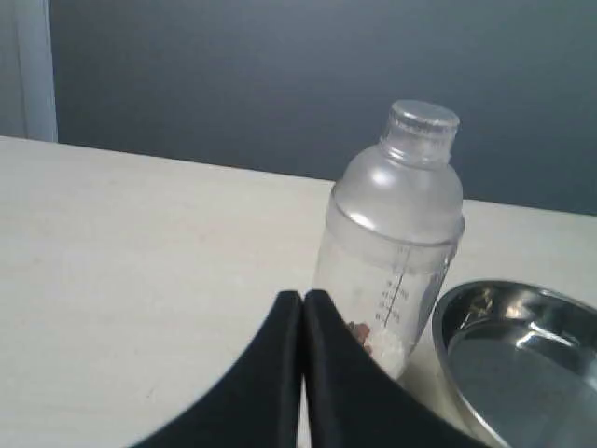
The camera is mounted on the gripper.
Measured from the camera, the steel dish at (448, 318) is 17.0 in away.
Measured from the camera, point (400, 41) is 35.5 in away.
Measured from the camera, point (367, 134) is 38.9 in away.
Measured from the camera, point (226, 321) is 16.0 in away.
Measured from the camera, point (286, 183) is 26.8 in away.
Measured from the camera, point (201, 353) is 14.6 in away.
